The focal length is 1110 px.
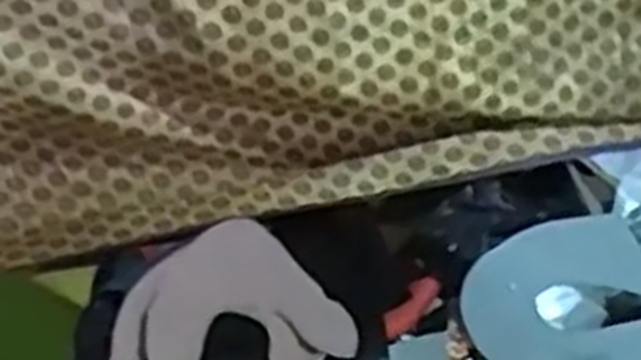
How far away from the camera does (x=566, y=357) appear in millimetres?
870

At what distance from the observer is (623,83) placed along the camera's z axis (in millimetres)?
1013

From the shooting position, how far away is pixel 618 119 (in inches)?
40.83

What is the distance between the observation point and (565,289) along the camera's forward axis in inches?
35.81

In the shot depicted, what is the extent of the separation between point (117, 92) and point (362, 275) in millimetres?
270

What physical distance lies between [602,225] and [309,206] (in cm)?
26.0

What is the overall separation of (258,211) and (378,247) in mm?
115

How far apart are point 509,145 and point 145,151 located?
33.3 centimetres

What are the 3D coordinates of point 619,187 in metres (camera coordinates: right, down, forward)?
(0.273, 0.007, 0.998)

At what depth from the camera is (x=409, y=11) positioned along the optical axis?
954mm

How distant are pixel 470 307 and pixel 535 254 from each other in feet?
0.236

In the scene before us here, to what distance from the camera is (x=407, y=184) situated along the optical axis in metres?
1.017

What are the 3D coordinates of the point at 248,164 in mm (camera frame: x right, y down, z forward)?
(-67, -15, 1054)

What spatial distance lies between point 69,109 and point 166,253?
0.148 metres

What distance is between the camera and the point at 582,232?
94.9cm

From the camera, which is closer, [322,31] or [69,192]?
[322,31]

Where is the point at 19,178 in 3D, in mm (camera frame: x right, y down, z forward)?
(-272, -1, 1024)

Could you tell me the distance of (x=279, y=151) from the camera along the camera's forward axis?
1.050 m

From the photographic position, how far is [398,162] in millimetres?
1019

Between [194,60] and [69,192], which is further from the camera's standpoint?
[69,192]
